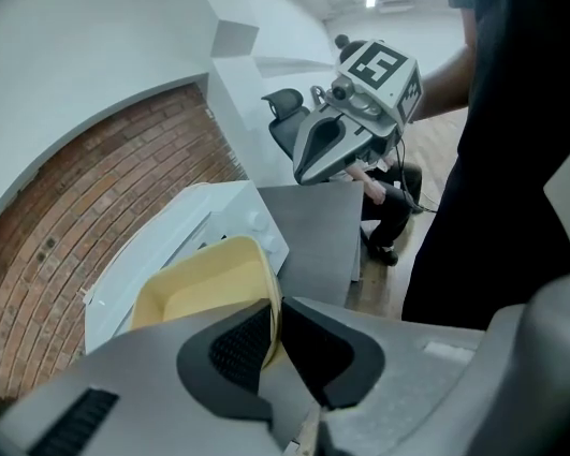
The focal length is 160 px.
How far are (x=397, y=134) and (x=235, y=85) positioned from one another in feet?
3.27

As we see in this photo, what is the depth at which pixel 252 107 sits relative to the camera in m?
0.85

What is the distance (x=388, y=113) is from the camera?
140 mm

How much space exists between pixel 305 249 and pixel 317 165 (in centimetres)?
29.5

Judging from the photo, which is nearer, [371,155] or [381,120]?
[381,120]

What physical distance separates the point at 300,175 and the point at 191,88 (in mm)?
1051

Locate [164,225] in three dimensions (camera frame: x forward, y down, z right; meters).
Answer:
(0.325, -0.001, -0.280)

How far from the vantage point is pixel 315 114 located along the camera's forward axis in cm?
19.4

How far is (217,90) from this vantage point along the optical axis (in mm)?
696

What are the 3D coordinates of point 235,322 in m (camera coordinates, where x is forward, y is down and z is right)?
(0.077, 0.050, -0.025)

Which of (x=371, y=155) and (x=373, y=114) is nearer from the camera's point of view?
(x=373, y=114)

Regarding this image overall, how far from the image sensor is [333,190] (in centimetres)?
58.6

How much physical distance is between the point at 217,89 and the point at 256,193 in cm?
86.7

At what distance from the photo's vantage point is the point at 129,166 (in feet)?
1.67

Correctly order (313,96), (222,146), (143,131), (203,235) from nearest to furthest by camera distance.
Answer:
(203,235) < (143,131) < (222,146) < (313,96)

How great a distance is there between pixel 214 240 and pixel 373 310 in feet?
3.38

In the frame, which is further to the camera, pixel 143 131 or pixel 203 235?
pixel 143 131

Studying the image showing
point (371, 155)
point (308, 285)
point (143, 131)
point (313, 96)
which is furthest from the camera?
point (313, 96)

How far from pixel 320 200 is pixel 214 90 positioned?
881mm

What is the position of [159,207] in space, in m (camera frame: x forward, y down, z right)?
(0.657, -0.091, -0.607)

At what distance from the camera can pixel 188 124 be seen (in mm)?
717

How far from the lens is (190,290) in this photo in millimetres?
161

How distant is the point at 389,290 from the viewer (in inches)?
36.71
